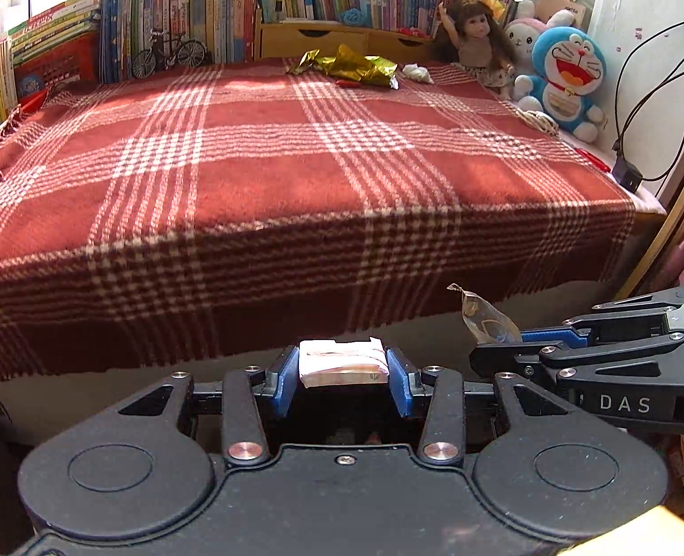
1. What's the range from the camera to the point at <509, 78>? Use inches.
23.7 inches
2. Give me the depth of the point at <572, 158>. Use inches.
16.1 inches
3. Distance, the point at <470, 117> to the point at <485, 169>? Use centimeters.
18.6 centimeters
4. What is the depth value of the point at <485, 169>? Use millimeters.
310 millimeters
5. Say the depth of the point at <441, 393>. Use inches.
3.4 inches
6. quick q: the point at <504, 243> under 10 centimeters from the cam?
no
